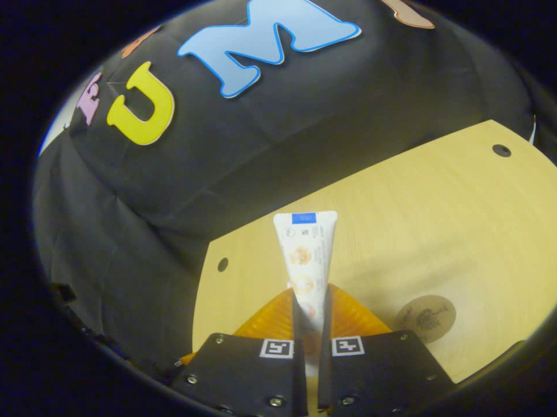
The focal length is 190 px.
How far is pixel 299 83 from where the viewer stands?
0.309m

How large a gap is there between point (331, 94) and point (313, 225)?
0.364m

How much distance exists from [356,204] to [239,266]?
357 mm

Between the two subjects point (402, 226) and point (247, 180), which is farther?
point (247, 180)

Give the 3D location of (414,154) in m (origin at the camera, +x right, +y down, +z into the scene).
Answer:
(0.335, -0.160, 0.362)

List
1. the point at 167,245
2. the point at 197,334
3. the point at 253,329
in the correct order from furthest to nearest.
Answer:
the point at 167,245 → the point at 197,334 → the point at 253,329

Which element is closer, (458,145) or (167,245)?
(458,145)

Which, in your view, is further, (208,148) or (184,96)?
(208,148)

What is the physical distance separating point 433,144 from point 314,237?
481 mm

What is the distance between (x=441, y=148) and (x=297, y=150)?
37.5cm

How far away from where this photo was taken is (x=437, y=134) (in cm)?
32.0

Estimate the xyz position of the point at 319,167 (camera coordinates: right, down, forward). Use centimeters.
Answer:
(10.6, -12.4, 46.8)

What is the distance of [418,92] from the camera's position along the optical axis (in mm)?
253

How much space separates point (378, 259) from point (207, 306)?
19.15 inches

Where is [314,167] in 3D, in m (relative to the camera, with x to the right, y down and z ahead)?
(0.092, -0.122, 0.472)

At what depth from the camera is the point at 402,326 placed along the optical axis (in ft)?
0.561

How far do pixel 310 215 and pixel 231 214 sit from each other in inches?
21.88

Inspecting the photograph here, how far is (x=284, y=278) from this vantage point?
374 mm

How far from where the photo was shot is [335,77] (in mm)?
285

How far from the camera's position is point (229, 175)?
521 mm

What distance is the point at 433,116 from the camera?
0.285 m

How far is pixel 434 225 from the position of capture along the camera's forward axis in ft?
0.788

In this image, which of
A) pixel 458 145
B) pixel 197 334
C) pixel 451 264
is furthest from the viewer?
pixel 197 334
